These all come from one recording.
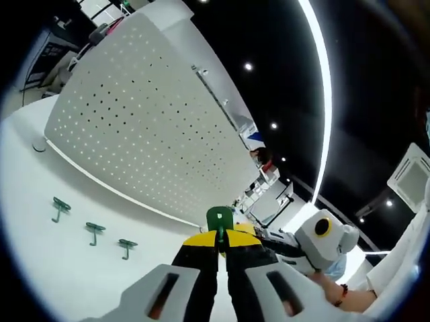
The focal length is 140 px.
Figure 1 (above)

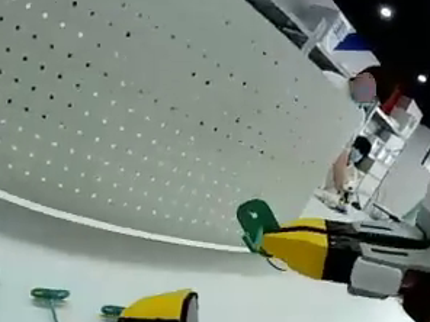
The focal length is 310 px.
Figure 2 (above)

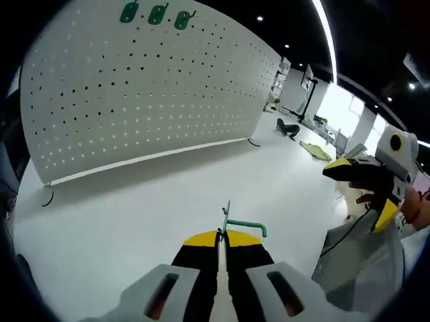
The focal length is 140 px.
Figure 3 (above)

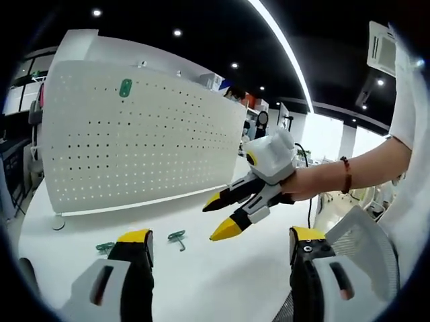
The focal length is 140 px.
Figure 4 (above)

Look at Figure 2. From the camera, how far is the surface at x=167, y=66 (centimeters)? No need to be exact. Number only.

37

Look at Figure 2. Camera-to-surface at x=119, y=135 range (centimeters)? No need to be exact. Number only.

39

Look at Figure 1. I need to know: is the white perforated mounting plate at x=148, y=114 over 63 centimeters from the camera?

No

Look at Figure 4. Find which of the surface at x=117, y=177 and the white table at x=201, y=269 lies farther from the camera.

surface at x=117, y=177

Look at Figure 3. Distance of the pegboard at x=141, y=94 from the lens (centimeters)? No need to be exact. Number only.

21

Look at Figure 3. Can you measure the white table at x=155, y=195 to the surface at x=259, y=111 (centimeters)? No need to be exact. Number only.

46

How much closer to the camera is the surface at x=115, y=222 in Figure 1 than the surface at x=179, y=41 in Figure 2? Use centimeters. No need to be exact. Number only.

11

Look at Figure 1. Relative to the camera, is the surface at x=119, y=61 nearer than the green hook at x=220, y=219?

No

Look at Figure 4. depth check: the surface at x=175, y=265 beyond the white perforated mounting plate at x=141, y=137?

No

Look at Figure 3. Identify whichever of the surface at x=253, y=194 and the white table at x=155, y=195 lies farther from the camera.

surface at x=253, y=194

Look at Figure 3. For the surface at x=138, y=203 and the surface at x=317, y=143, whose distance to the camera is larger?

surface at x=317, y=143

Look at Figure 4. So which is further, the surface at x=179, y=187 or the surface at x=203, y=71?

surface at x=203, y=71

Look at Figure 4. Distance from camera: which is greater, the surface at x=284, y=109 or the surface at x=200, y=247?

surface at x=284, y=109

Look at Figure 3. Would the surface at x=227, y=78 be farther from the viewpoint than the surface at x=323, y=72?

No

